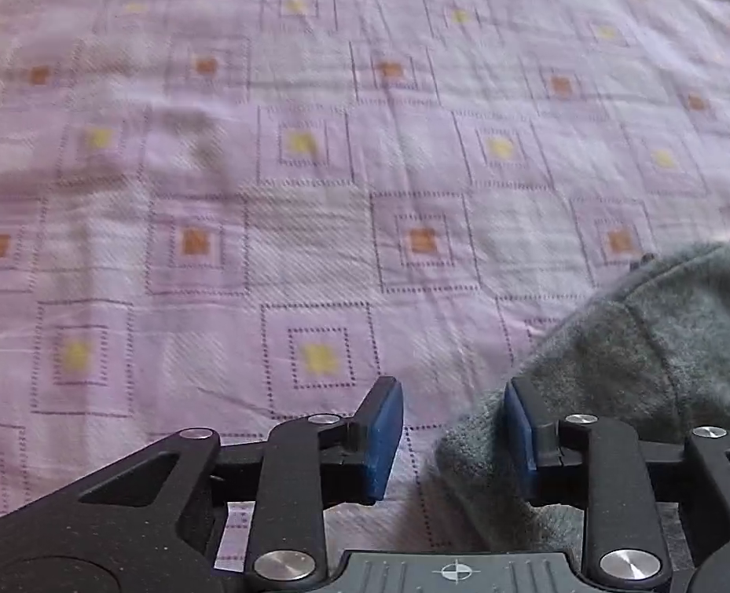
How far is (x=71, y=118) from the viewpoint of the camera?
7.93 inches

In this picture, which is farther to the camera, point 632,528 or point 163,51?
point 163,51

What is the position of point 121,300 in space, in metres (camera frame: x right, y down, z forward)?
(-0.077, 0.002, 0.174)

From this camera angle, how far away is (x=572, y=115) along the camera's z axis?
9.26 inches

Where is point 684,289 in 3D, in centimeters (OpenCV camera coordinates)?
(10.7, -0.1, 17.7)

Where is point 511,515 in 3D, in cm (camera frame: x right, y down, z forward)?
(3.3, 5.2, 12.9)

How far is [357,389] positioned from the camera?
175 millimetres

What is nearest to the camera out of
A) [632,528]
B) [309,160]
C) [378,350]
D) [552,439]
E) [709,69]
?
[632,528]

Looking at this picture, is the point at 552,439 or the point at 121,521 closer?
the point at 121,521

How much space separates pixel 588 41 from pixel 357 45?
0.390ft

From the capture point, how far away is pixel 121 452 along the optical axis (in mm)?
154

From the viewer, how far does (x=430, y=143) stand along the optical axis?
217mm

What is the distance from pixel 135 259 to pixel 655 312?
0.554 ft

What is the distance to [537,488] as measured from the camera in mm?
96

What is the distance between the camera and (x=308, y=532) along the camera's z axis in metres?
0.072

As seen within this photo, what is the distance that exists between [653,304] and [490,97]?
113mm

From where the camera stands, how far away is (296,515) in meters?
0.075

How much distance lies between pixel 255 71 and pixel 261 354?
0.385 feet

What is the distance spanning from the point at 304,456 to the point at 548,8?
0.267 metres

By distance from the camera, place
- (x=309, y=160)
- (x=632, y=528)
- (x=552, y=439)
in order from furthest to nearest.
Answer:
(x=309, y=160), (x=552, y=439), (x=632, y=528)

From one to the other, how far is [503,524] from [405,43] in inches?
7.84

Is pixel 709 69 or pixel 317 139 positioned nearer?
pixel 317 139

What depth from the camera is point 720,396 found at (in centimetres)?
14.9
